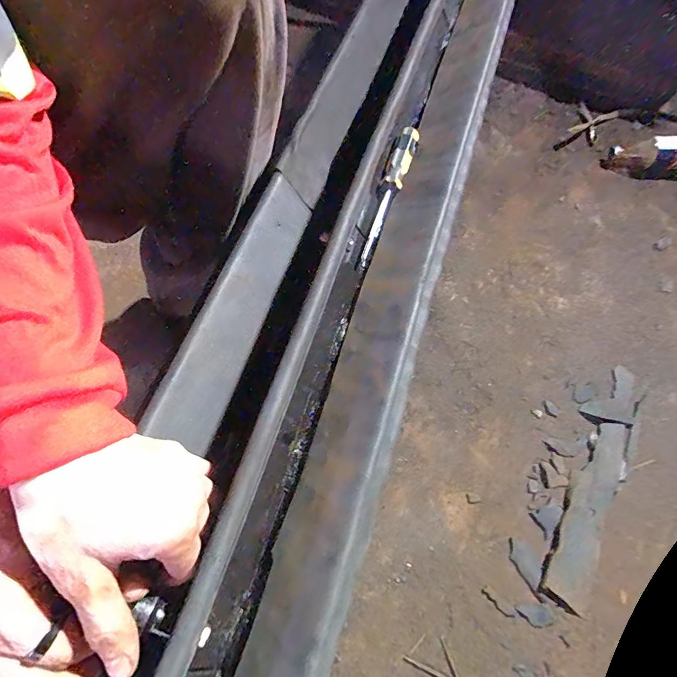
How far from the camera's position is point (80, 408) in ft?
0.681

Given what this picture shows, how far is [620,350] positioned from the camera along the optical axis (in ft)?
2.266

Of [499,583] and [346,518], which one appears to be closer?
[346,518]

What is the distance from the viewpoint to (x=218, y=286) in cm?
31.3

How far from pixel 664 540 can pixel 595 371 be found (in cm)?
25.7

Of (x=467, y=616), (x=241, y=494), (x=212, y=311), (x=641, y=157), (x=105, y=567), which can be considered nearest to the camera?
(x=105, y=567)

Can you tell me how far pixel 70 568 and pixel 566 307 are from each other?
30.10 inches

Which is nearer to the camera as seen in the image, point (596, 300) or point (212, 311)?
point (212, 311)

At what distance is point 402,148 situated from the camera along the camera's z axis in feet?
1.431

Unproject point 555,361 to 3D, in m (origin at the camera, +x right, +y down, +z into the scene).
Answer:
(0.365, 0.039, 0.666)

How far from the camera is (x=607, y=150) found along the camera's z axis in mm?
846

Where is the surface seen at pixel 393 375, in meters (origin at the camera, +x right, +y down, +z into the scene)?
(0.044, 0.029, 0.315)

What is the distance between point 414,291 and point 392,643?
0.453 metres

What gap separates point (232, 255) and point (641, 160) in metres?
0.944

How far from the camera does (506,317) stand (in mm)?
694

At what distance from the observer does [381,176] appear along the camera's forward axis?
1.382 feet

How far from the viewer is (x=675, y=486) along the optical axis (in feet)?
1.958

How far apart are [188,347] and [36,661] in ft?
0.614

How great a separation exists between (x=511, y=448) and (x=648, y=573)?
0.232 m

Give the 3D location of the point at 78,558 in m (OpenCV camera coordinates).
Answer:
(-0.129, 0.109, 0.196)

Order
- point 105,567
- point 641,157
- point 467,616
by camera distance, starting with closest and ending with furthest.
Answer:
point 105,567, point 467,616, point 641,157

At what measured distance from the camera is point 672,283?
737 millimetres
